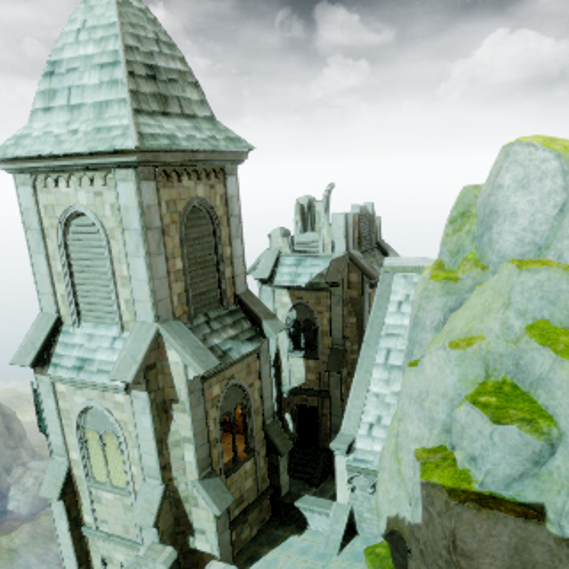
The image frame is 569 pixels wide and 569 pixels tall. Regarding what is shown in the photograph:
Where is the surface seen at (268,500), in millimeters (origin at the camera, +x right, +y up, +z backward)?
(-630, -8612, -21637)

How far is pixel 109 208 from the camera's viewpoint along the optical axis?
17.1 m

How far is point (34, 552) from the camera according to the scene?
59434 mm

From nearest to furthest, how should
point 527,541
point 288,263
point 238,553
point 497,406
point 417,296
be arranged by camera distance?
point 527,541 → point 497,406 → point 417,296 → point 238,553 → point 288,263

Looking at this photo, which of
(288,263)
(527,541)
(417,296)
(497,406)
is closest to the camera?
(527,541)

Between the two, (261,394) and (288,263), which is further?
(288,263)

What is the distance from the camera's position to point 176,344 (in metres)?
16.7

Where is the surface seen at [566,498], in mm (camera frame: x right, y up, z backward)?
(3882, -2947, -7270)

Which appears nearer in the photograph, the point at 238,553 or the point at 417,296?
the point at 417,296

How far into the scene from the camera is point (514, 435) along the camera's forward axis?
25.3ft

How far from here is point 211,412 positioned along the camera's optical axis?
18186mm

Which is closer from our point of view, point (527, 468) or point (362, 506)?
point (527, 468)

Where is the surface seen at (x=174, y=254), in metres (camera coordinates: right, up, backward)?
(-3.29, 0.82, -17.68)

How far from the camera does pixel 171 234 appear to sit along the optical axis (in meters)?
17.5

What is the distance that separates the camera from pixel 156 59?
1826 centimetres

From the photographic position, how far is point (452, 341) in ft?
34.5

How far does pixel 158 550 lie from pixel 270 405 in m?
6.79

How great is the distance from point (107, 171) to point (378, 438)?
12.4m

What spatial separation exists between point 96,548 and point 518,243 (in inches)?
693

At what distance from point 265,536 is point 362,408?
6.16 m

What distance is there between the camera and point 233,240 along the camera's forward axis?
66.5 ft

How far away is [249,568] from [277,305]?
50.2ft

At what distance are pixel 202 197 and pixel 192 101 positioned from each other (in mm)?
3097
